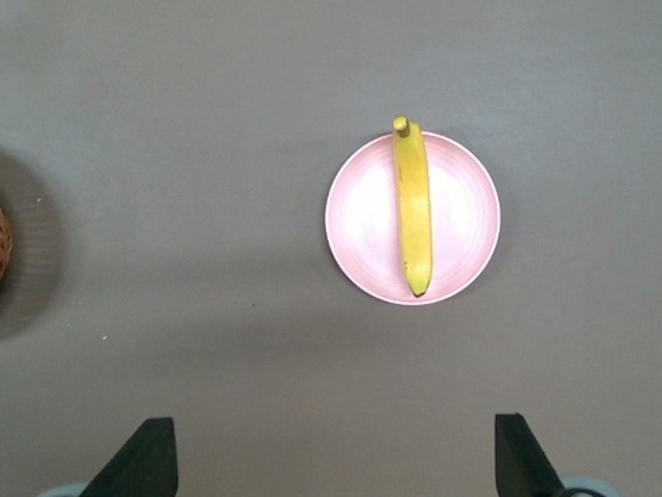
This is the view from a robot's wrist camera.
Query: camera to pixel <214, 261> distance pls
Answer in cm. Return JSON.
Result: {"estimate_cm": 66}
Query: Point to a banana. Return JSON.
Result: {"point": [410, 207]}
